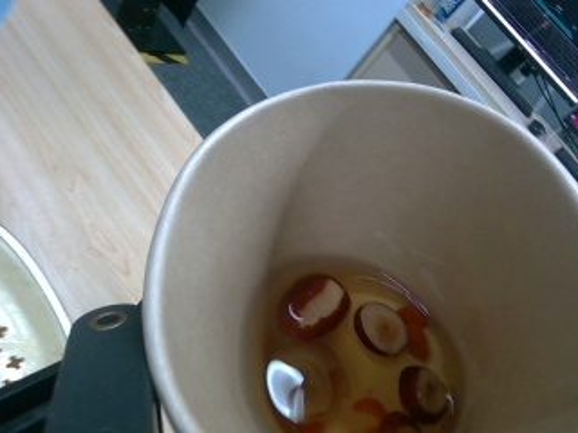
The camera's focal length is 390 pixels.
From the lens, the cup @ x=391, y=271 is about 13 cm away.
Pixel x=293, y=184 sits 10 cm from the camera.
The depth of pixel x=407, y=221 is 11 cm.
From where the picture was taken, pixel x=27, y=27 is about 48 cm away.
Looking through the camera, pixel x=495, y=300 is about 9 cm away.
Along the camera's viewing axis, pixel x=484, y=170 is 8 cm out.
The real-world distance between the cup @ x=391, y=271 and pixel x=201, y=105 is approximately 152 cm.
